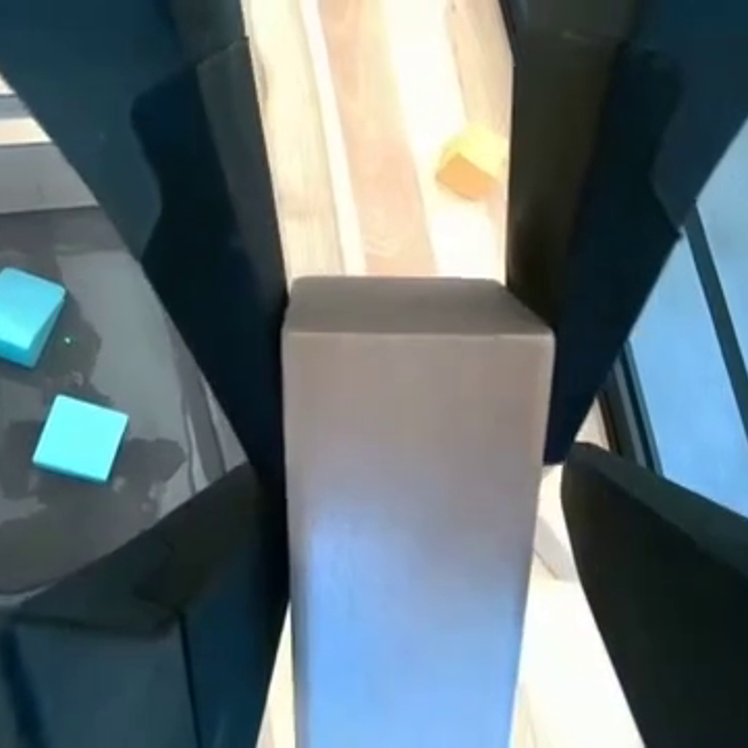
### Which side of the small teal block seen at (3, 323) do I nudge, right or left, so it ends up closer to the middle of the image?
Left

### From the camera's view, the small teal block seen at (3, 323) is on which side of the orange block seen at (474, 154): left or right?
Left

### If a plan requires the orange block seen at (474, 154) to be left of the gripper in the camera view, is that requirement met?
No

